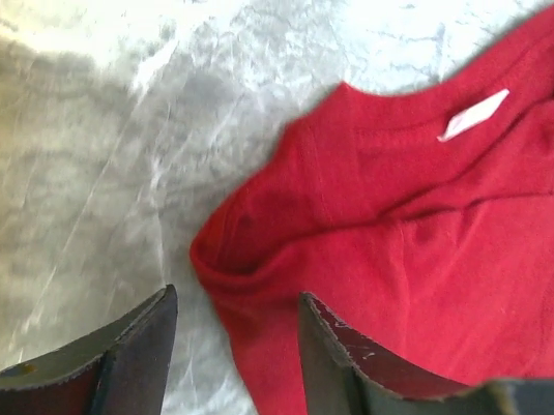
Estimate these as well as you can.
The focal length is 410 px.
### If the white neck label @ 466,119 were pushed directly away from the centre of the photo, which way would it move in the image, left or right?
right

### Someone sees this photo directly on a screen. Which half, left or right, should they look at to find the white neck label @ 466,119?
right

